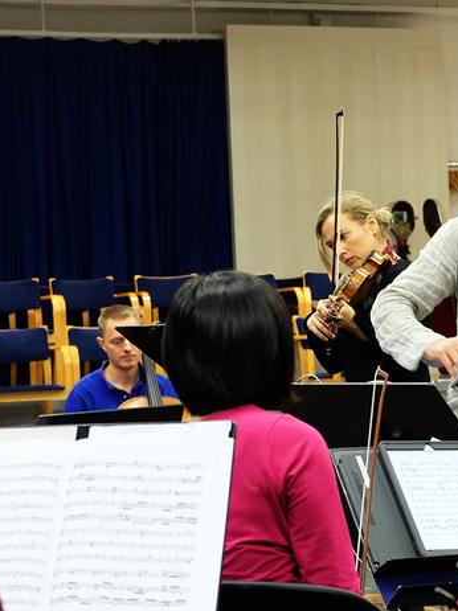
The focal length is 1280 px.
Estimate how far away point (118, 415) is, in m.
3.352
